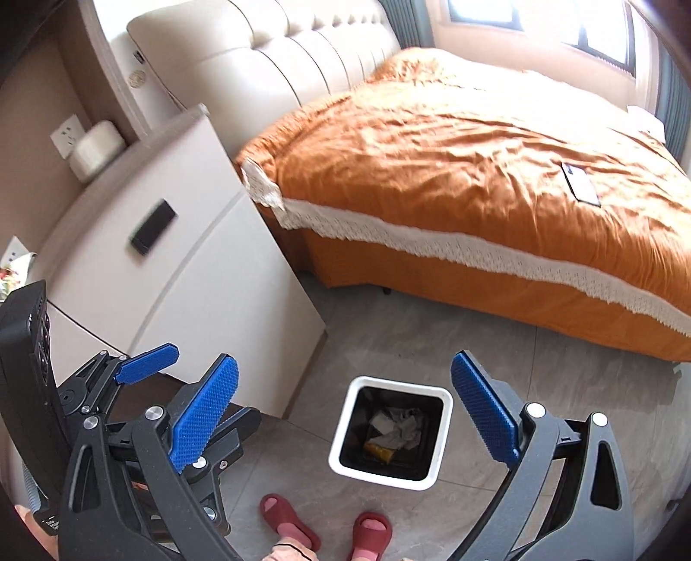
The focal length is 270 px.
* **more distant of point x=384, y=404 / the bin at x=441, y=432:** Point x=384, y=404.
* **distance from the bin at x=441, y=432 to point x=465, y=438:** 31.2 cm.
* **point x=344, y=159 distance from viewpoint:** 56.0 cm.
